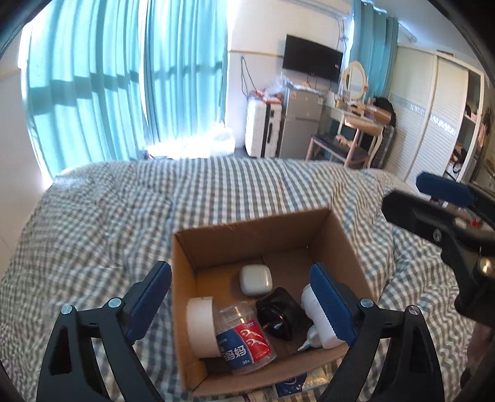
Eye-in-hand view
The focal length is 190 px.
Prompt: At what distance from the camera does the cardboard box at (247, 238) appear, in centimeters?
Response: Around 26.0 centimeters.

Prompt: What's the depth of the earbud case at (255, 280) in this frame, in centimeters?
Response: It's roughly 26.9 centimeters from the lens.

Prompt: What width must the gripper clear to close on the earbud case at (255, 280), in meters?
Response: 0.049 meters wide.

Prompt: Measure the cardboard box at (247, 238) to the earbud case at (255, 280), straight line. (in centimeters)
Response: Just about 6.6 centimeters.

